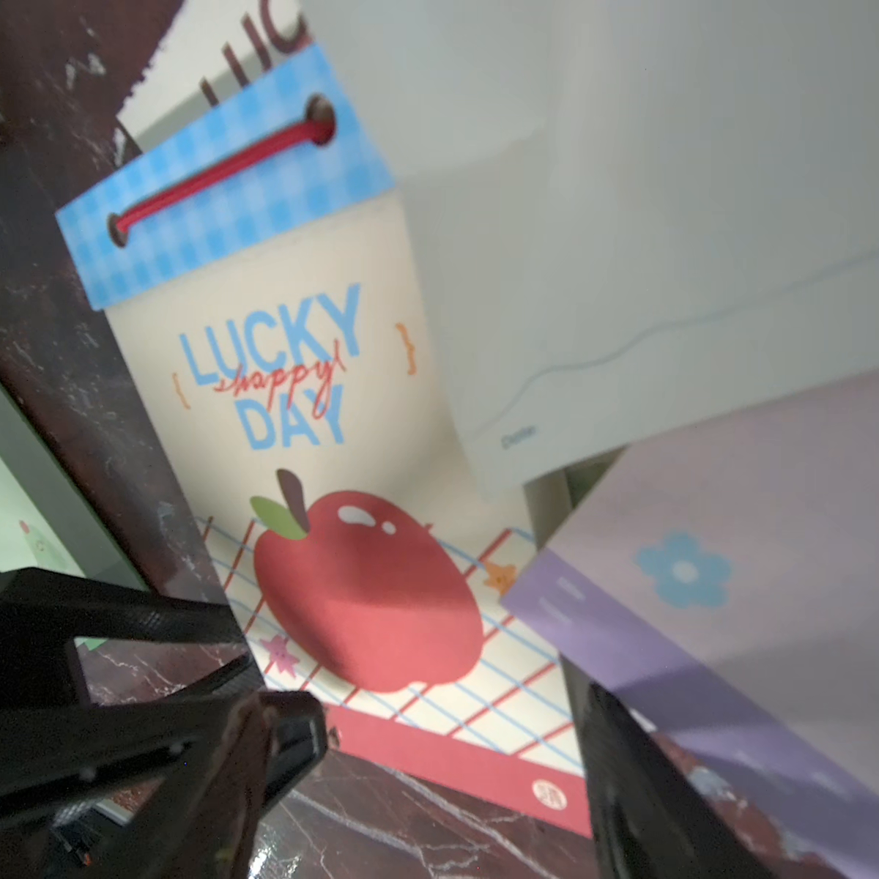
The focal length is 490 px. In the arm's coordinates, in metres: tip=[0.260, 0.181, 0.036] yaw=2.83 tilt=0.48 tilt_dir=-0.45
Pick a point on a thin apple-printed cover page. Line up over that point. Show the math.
Thin apple-printed cover page: pixel (368, 559)
Where the gripper would land: (448, 663)
Error right in the image ≈ -0.018 m
Error up in the image ≈ 0.020 m
Image right, in the arm's axes = (cos(yaw), sin(yaw)) = (cos(2.83), sin(2.83)) = (-0.952, 0.307)
Image up, in the arm's axes = (-sin(yaw), cos(yaw)) = (-0.307, -0.952)
Move = error right * image right + error up * image up = -0.018 * (-0.952, 0.307) + 0.020 * (-0.307, -0.952) = (0.011, -0.025) m
New position = tip + move = (0.260, 0.181) + (0.011, -0.025) = (0.271, 0.156) m
Length of the move = sqrt(0.011^2 + (-0.025)^2) = 0.027 m
Lined up already (within 0.02 m)? 0.027 >= 0.02, so no
